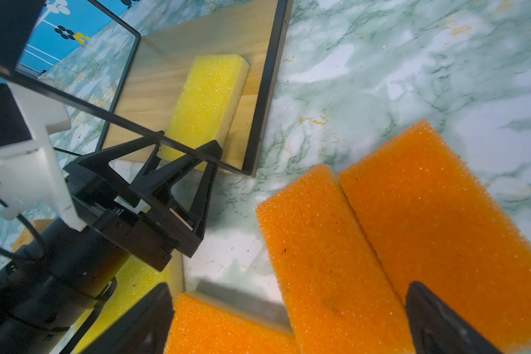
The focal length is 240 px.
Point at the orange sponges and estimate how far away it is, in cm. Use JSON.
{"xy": [327, 265], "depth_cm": 15.7}
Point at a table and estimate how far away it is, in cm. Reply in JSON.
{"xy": [484, 59], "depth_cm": 16.9}
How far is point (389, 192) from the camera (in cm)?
15.3
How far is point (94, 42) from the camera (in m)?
0.529
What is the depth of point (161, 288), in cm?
9.1
